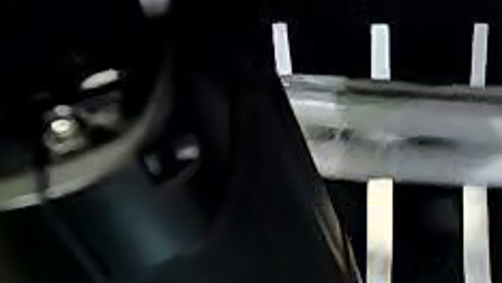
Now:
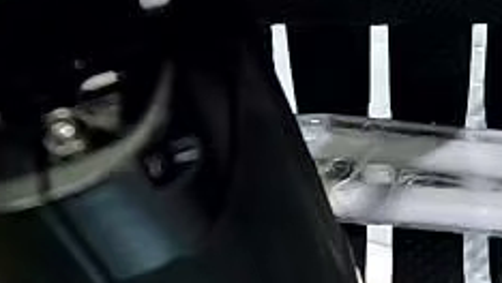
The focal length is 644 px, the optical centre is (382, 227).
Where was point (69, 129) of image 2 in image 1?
on the gripper
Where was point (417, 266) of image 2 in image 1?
moved
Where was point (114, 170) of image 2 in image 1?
on the gripper
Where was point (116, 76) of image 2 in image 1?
on the gripper
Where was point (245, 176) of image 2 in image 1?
on the gripper
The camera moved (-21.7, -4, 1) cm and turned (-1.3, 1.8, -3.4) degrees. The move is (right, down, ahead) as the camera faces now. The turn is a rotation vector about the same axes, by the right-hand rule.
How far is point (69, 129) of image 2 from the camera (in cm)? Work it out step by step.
In image 1: it moves with the camera, so can't triangulate
Depth by eye ≈ 4.7 cm
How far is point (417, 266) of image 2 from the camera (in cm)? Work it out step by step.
In image 1: it moved, so can't triangulate
Depth by eye ≈ 13.1 cm
